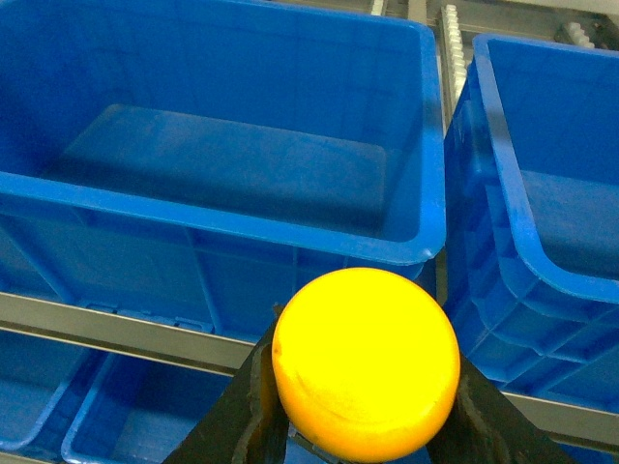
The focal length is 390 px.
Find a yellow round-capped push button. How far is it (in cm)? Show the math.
Position in the image: (366, 355)
Opposite edges: (276, 382), (456, 346)
Apparent span = √((456 − 276)² + (382 − 346)²) = 184 px
Physical span ≈ 3.5 cm
Depth = focal length × physical span / apparent span = 390 × 3.5 / 184 = 7.4 cm
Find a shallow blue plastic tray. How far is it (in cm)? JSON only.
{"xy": [48, 410], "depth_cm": 61.9}
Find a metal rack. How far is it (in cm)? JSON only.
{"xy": [571, 424], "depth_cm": 32.6}
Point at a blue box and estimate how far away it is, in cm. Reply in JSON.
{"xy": [523, 279], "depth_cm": 21.9}
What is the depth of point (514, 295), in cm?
22.6
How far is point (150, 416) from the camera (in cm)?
75.8
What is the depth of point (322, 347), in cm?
7.1
